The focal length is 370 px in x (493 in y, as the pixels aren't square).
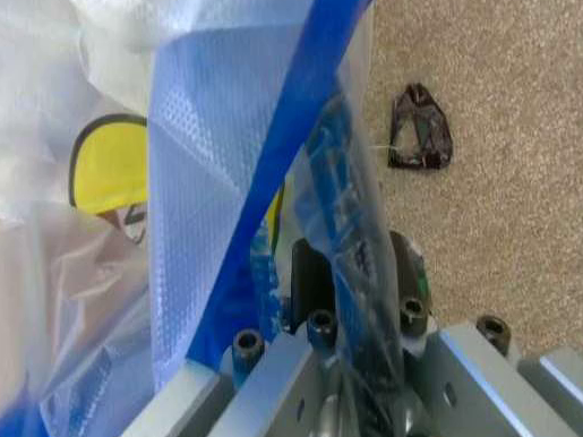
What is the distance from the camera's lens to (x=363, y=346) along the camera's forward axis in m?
0.092

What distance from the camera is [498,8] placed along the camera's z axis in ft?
1.004

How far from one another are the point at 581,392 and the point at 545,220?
274 millimetres

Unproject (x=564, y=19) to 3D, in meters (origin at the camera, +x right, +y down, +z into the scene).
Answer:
(0.215, -0.117, 0.281)

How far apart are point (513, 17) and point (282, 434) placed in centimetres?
33.6

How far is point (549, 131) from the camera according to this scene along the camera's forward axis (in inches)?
11.39

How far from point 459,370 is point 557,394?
0.018 m

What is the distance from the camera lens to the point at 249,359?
0.087 meters

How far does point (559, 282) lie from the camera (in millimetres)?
284

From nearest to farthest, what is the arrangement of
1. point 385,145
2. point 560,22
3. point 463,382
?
point 463,382 < point 560,22 < point 385,145

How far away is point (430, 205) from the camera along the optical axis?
0.338 m

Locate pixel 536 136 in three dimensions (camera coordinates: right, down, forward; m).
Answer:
(0.201, -0.051, 0.295)

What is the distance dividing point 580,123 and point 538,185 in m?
0.045

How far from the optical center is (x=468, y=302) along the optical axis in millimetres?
318

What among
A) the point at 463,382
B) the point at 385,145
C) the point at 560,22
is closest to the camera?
the point at 463,382

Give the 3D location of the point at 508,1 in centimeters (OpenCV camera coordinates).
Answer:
(18.3, -13.7, 30.2)

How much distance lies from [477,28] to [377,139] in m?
0.112

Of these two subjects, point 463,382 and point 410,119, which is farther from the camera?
point 410,119

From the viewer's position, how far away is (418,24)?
13.47 inches

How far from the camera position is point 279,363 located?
0.080 m

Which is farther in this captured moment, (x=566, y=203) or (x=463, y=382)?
(x=566, y=203)

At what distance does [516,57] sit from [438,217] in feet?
0.390

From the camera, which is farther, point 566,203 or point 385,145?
point 385,145
